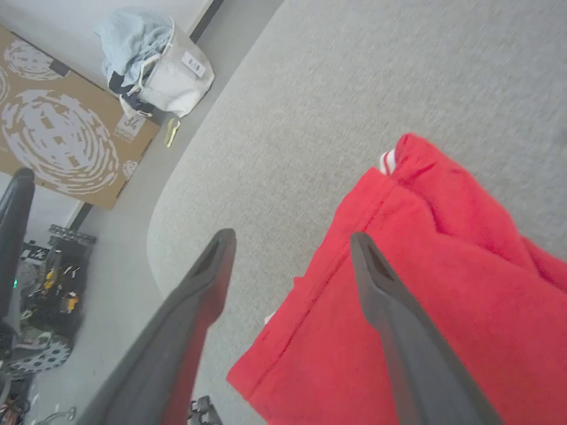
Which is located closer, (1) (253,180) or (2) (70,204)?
(1) (253,180)

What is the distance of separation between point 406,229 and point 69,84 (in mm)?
1538

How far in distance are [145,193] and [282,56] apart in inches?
45.34

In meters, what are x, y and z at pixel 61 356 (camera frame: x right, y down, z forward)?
(-0.937, 0.611, 1.180)

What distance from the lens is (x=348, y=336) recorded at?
14.7cm

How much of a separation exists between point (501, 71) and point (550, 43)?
0.085ft

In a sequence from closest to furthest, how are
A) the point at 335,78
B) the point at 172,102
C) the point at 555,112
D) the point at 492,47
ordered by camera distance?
the point at 555,112 < the point at 492,47 < the point at 335,78 < the point at 172,102

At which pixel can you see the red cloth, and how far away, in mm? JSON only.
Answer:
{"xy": [464, 283], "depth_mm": 130}

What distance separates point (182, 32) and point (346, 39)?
3.943 ft

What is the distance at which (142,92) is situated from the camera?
116.0 centimetres

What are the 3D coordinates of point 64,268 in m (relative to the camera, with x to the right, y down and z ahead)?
(-1.033, 0.266, 1.328)

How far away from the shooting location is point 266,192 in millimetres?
253

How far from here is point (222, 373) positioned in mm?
218

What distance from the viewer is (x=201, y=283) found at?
82 mm

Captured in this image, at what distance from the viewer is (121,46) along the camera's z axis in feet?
3.511

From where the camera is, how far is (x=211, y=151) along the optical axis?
1.157ft

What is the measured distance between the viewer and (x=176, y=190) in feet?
1.256

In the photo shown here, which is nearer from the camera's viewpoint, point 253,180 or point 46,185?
point 253,180
